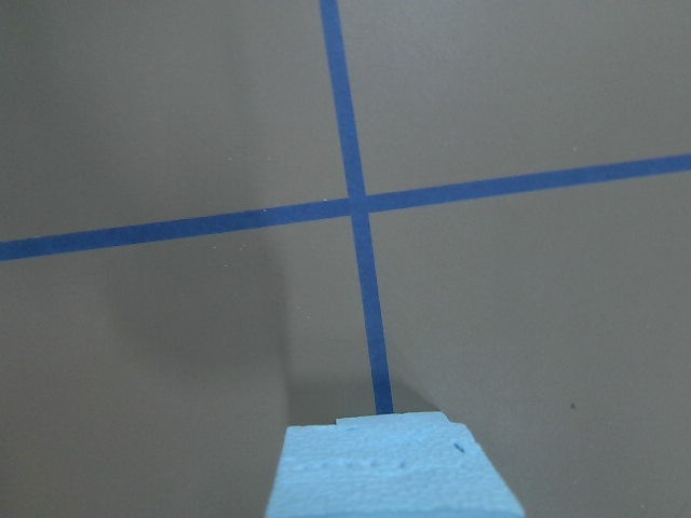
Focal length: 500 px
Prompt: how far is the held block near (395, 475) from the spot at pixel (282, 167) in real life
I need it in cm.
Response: 16.3 cm

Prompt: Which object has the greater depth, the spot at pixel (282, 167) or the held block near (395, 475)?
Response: the spot at pixel (282, 167)

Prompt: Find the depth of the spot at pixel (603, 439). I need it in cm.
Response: 29.5 cm

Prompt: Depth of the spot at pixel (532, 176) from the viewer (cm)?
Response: 28.3 cm

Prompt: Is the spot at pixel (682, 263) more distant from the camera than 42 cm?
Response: no

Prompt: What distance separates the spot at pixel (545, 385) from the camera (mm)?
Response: 290 mm

